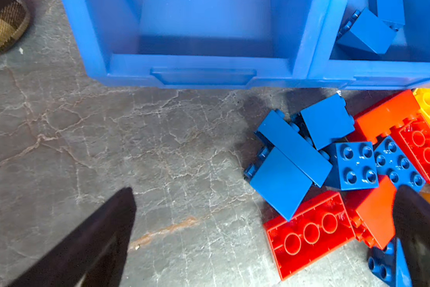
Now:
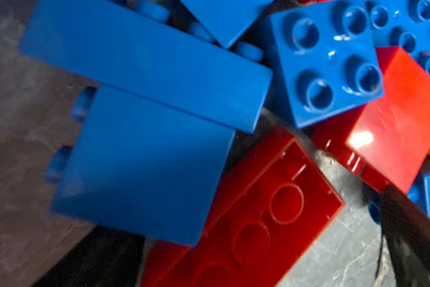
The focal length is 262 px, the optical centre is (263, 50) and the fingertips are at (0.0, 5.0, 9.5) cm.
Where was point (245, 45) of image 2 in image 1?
[323, 152]
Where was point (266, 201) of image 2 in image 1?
[320, 217]
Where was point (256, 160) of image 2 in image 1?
[318, 198]
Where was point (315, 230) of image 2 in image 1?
[340, 241]
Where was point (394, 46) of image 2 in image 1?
[386, 175]
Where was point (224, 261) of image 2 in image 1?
[299, 235]
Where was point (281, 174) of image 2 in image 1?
[329, 208]
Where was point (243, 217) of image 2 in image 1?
[309, 219]
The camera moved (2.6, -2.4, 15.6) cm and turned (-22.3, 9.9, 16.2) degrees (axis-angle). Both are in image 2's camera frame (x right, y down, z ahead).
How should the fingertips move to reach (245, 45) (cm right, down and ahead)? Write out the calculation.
Match in image 1: (323, 152)
Lens distortion: small
Corrected for the turn = (323, 152) rotated by (22.3, -9.9, -16.2) degrees = (285, 33)
Parallax in x = 285 − 245 = 40 px
Pixels from centre = 285 − 263 = 22 px
Depth = (focal length × move right − pixels from centre × move ahead) / parallax = (262 × 2.6 − 22 × 15.6) / 40 = (681.2 − 343.2) / 40 = 338 / 40 = 8.4 cm
Right of the camera = (x − centre x) × depth / focal length = (245 − 263) × 8.4 / 262 = -0.6 cm
Down from the camera = (y − centre y) × depth / focal length = (45 − 50) × 8.4 / 262 = -0.2 cm
Offset = (right, down, depth) − fingertips = (-0.6, -0.2, 8.4) − (0.0, 5.0, 9.5) = (-0.6, -5.2, -1.1) cm
Between the fingers? no
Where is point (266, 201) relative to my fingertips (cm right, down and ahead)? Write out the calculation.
Match in image 1: (320, 217)
Lens distortion: small, but non-square pixels can throw off triangulation
Depth by eye ≈ 8.9 cm
Right of the camera ≈ 0.1 cm
Down from the camera ≈ 4.8 cm
Offset = (right, down, depth) − fingertips = (0.1, 4.8, 8.9) − (0.0, 5.0, 9.5) = (0.1, -0.2, -0.6) cm
Between the fingers? yes
